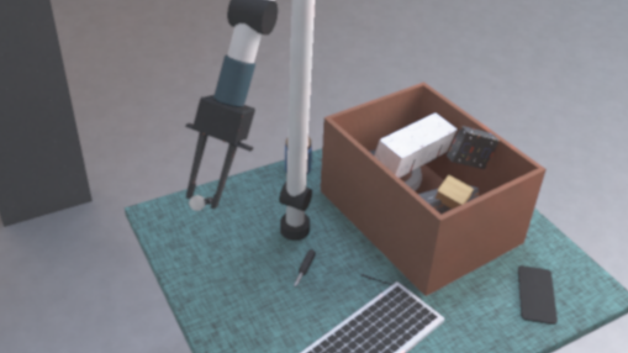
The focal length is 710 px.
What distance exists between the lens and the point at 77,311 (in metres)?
2.232

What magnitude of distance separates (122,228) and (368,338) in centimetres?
136.4

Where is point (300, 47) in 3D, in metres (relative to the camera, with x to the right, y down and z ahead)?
(-0.025, -0.241, 1.326)

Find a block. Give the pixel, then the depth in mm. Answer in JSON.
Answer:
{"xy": [453, 193], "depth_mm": 1509}

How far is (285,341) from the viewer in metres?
1.408

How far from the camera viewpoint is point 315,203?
1722 mm

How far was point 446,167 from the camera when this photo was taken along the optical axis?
1.774m

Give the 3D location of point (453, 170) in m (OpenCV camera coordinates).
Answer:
(0.345, -0.014, 1.754)

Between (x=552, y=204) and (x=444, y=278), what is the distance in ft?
4.407

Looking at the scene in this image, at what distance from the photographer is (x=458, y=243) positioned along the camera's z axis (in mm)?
1458

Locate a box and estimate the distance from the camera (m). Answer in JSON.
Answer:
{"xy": [473, 147], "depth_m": 1.555}

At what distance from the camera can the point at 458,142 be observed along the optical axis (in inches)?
61.11

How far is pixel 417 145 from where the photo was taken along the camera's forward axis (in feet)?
5.136

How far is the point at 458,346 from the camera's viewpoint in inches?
55.51

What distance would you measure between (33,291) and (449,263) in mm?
1426
